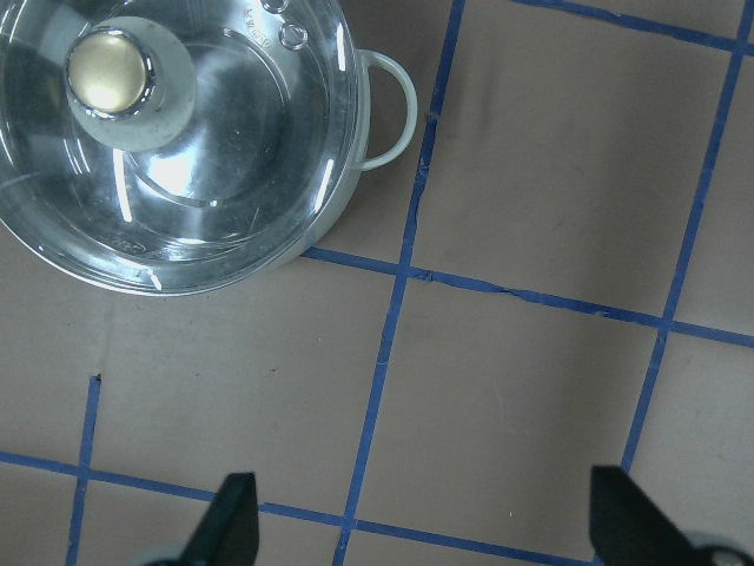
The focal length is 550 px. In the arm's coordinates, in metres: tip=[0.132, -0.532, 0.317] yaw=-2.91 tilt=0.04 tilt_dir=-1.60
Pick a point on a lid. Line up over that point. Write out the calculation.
Lid: pixel (150, 126)
Spot straight below the gripper: (390, 322)
Offset right in the image ≈ -0.128 m
Offset up in the image ≈ 0.133 m
Image right, in the arm's axes = (cos(yaw), sin(yaw)) = (cos(-2.91), sin(-2.91)) = (-0.973, -0.230)
Image up, in the arm's axes = (-sin(yaw), cos(yaw)) = (0.230, -0.973)
Move = offset right × image right + offset up × image up = -0.128 × (-0.973, -0.230) + 0.133 × (0.230, -0.973) = (0.155, -0.100) m
Goal = tip + move = (0.132, -0.532) + (0.155, -0.100) = (0.287, -0.632) m
Distance to move = √(0.155² + (-0.100)²) = 0.184 m
Lined up before the move (within 0.02 m)? 0.184 ≥ 0.02, so no
